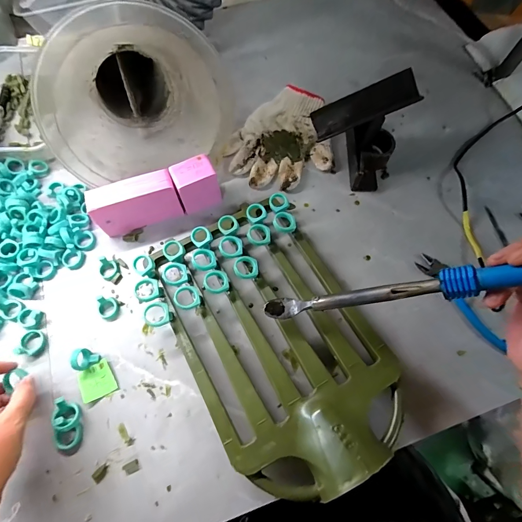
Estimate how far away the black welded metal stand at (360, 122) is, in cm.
46.5
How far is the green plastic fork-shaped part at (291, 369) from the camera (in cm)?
37.3
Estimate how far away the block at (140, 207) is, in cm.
44.6
